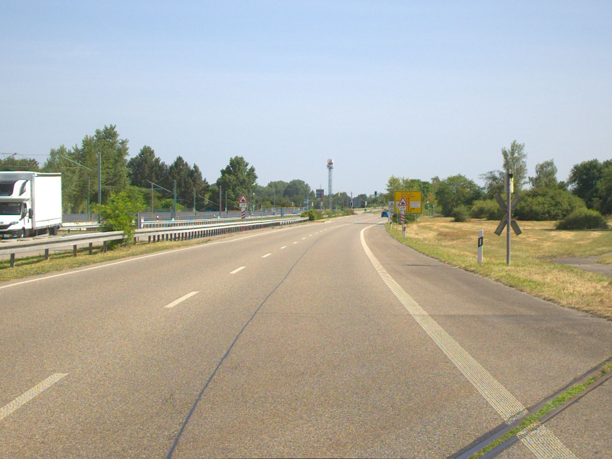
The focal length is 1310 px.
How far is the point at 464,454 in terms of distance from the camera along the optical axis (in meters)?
7.68

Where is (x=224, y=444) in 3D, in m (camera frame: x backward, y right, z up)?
(-7.98, -0.50, -1.30)

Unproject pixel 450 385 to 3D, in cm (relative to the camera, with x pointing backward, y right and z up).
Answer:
(-1063, 117, -125)

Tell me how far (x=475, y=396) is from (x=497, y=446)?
6.64ft

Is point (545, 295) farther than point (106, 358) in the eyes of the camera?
Yes

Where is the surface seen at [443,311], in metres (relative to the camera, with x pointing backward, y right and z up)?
(-17.96, 1.88, -1.11)

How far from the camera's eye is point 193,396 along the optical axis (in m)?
9.96

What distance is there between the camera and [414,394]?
10.0 meters

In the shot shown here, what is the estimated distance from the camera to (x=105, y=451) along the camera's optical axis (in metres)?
7.68

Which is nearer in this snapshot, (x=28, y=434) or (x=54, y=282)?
(x=28, y=434)

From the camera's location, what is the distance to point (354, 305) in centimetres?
1874

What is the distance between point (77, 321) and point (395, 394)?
683 centimetres

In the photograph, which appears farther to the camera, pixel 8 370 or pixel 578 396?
pixel 8 370

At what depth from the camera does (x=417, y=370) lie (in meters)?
11.5

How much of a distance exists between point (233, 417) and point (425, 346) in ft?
15.9

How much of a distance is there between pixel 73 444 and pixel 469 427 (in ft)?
8.59

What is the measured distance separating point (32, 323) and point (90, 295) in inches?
184

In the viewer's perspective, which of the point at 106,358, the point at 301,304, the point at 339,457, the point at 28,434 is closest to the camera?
the point at 339,457

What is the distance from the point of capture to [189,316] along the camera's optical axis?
16.6 m

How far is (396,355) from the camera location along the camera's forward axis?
41.1 feet

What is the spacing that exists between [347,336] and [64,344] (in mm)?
3061

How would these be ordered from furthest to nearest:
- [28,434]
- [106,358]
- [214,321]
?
[214,321], [106,358], [28,434]

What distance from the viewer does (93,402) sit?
9.51 metres
